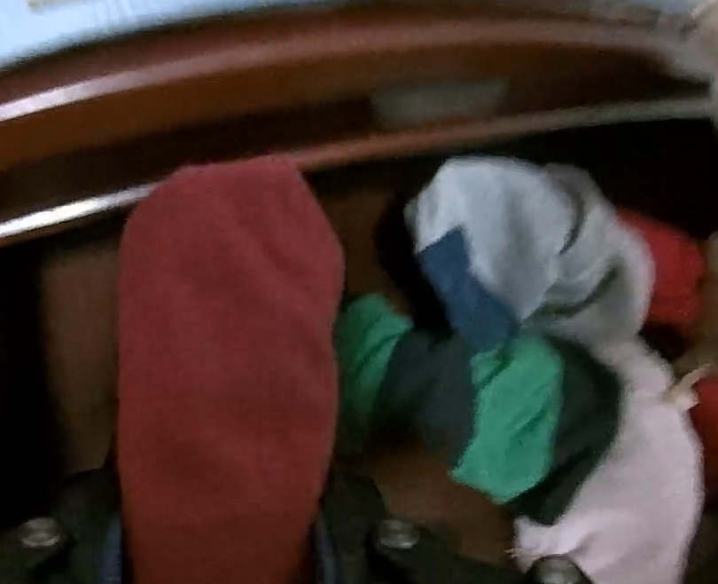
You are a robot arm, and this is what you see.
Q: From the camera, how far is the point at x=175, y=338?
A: About 10.5 cm.
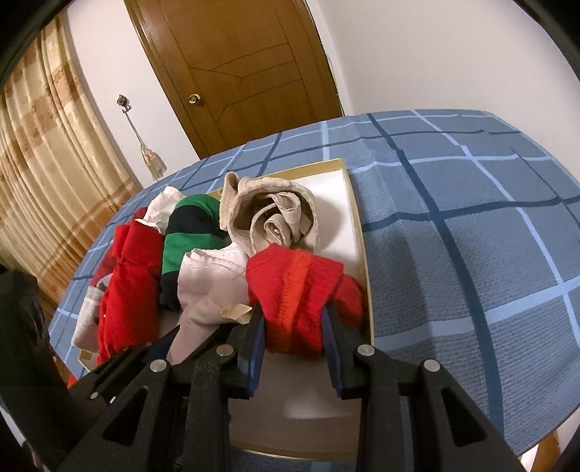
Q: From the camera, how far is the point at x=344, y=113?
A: About 116.6 cm.
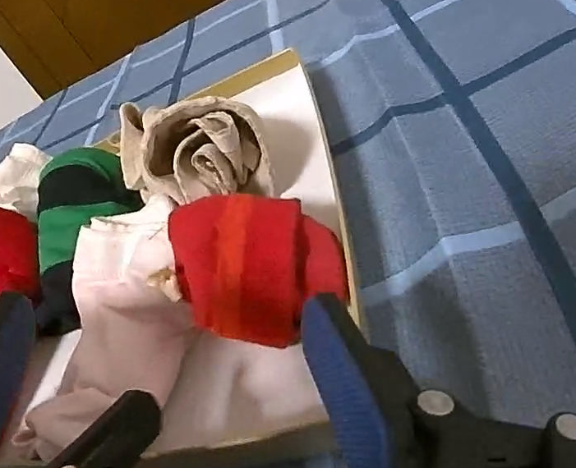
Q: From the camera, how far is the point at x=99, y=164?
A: About 30.6 cm.
